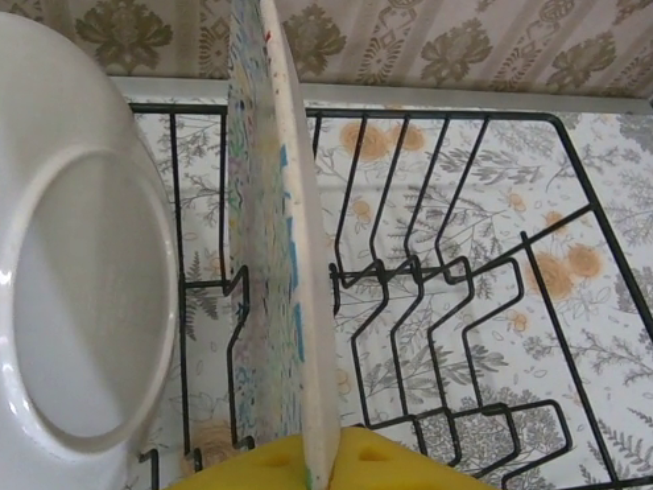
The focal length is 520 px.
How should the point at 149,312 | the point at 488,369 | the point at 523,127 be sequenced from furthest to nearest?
the point at 523,127
the point at 488,369
the point at 149,312

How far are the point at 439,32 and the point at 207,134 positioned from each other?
0.219m

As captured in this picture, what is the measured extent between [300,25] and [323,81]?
0.066 meters

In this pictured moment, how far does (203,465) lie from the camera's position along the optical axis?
28.3cm

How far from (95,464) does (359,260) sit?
0.764ft

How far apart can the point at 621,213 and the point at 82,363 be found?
0.457 meters

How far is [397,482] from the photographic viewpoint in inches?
2.78

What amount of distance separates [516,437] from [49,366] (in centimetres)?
29.0

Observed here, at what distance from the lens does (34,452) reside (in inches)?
5.83

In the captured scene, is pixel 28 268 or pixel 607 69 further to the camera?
pixel 607 69

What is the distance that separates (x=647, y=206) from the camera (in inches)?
18.67

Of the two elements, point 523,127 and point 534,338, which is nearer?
point 534,338

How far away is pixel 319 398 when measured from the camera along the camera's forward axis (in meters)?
0.070

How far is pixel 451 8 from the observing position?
0.428 m

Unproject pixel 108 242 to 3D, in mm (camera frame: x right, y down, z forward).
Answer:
(-81, -1, 189)

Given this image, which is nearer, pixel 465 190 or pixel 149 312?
pixel 149 312

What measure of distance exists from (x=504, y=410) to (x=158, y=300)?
241mm

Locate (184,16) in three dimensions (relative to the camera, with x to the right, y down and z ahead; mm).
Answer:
(-107, -171, 387)

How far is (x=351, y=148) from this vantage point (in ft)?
1.376

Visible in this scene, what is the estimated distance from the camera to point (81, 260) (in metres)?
0.171

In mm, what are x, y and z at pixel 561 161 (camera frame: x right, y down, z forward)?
(213, -75, 474)

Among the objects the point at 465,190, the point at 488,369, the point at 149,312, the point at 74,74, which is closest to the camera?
the point at 74,74

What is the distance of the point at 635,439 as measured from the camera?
0.359 meters
